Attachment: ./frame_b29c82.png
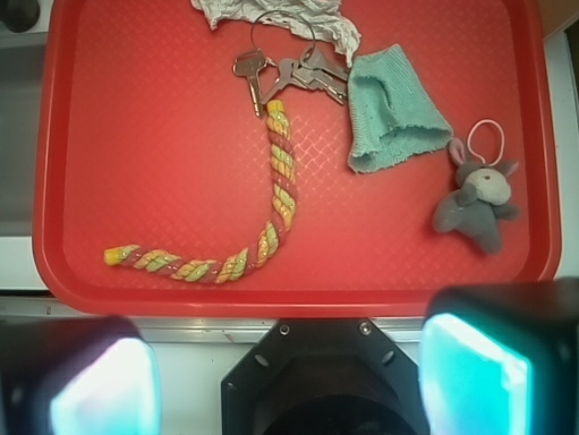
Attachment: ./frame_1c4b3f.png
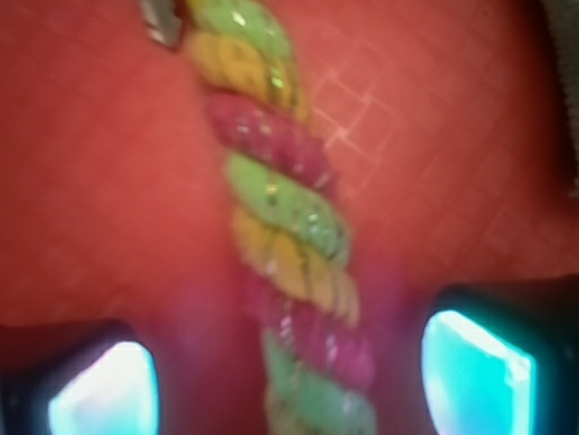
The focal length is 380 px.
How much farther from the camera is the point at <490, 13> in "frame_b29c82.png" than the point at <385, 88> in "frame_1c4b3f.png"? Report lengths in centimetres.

22.9

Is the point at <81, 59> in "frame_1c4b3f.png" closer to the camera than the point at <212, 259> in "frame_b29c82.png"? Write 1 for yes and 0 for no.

1

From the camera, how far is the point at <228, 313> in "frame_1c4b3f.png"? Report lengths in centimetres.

7.0

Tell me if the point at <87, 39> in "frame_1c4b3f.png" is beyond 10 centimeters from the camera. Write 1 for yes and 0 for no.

0

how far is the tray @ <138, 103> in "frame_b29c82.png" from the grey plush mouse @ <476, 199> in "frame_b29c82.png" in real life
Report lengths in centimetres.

26.2

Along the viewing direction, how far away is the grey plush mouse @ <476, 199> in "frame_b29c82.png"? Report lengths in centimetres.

25.3

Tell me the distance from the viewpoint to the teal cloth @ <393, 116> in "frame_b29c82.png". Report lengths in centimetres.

26.9

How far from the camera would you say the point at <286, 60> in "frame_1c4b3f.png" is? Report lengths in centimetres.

6.1

